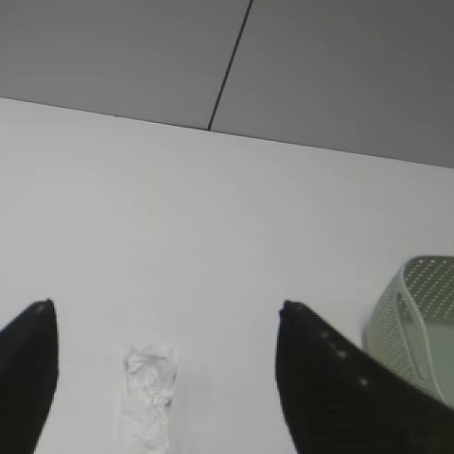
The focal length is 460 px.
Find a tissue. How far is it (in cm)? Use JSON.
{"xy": [148, 392], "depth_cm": 35.3}
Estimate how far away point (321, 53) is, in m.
0.53
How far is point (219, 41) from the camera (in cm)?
52.3
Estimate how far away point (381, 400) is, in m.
0.07
